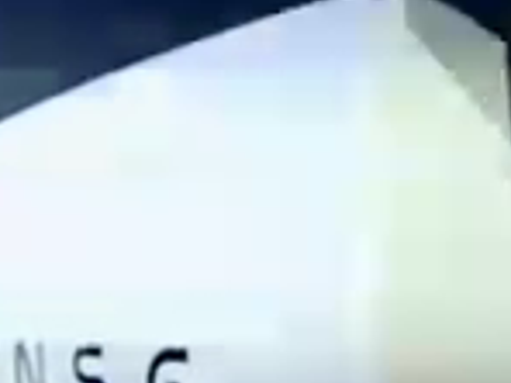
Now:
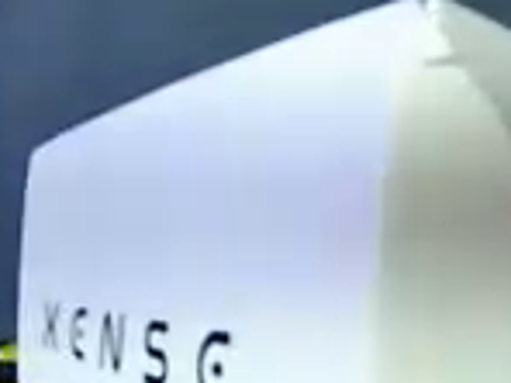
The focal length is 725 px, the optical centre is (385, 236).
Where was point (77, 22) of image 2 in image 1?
out of view
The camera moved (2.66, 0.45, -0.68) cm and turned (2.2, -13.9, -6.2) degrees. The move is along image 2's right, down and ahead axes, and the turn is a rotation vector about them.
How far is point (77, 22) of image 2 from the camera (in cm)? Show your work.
Same point in image 1: out of view, so can't triangulate
Depth by eye ≈ 37.0 cm
